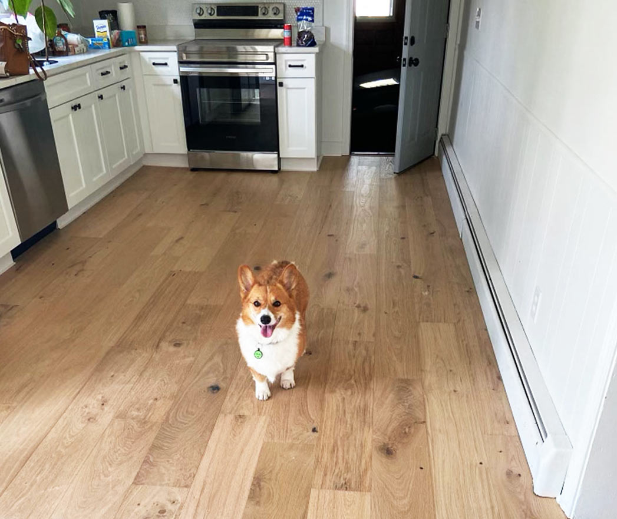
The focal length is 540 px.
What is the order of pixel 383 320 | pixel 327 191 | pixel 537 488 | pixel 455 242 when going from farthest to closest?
pixel 327 191 > pixel 455 242 > pixel 383 320 > pixel 537 488

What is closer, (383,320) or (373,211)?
(383,320)

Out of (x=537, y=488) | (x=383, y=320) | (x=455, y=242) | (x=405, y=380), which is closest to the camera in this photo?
(x=537, y=488)

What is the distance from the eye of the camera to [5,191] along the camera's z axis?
278 centimetres

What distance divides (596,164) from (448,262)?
5.02 ft

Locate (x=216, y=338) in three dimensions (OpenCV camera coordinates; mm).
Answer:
(-397, 341, 2324)

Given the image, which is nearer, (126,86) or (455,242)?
(455,242)

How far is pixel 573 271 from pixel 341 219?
2.06 m

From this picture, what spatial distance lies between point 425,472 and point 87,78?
10.5 ft

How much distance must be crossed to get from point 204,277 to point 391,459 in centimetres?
146

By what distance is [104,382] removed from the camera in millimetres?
2059

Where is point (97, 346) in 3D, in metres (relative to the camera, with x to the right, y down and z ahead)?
(-0.88, 0.37, 2.26)

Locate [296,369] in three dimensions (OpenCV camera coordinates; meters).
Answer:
(-0.05, 0.44, 2.14)

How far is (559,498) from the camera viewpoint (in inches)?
61.7

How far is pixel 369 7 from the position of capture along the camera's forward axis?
663cm

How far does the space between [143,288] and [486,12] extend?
2.65 metres

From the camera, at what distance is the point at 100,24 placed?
13.0 feet

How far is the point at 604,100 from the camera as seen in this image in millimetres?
1427

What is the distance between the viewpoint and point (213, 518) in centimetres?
153

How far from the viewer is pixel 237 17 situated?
14.5 feet

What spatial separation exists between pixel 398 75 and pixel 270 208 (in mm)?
3655

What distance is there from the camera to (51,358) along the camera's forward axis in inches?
85.9

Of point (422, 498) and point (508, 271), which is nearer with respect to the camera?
point (422, 498)
